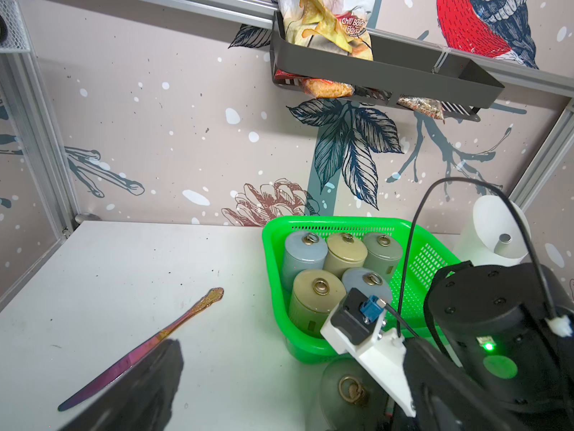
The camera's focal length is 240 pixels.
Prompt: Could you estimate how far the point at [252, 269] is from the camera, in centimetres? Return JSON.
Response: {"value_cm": 50.0}

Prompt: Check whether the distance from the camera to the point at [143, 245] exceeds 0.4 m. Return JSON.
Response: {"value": true}

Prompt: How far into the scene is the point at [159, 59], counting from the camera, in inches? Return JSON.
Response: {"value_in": 18.2}

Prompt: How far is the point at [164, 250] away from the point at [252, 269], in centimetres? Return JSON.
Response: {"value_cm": 18.5}

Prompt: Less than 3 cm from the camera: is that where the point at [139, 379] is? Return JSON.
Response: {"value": false}

